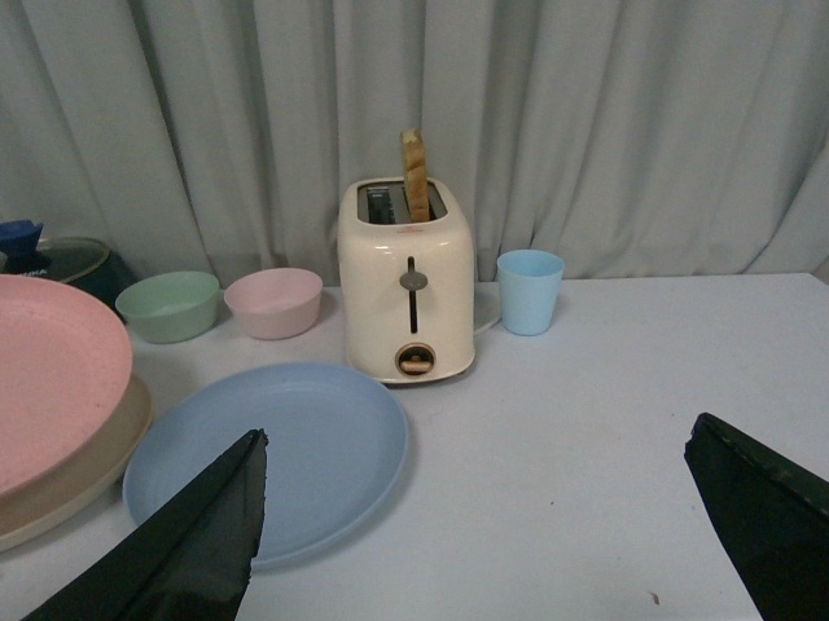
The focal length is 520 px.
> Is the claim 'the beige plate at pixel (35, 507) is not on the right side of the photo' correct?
Yes
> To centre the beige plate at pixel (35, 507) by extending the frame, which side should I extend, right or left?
Left
